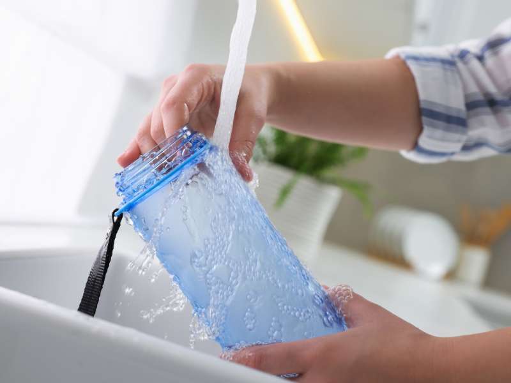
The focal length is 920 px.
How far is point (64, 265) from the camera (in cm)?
72.8
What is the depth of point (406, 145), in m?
0.88
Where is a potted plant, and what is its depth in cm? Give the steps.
Pixel: (304, 185)
Opposite edges: (291, 134), (315, 254)
Size in pixels = √((315 - 291)² + (254 - 134)²) = 122 px
Physical size ≈ 19.0 cm
Depth = focal length · physical size / size in pixels = 920 · 19.0 / 122 = 143.3 cm
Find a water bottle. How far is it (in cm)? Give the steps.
Pixel: (221, 246)
Opposite edges: (144, 156), (301, 337)
Size in pixels = √((301 - 144)² + (337 - 156)²) = 240 px
Physical size ≈ 14.5 cm
Depth = focal length · physical size / size in pixels = 920 · 14.5 / 240 = 55.6 cm
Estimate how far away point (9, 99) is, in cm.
94.0
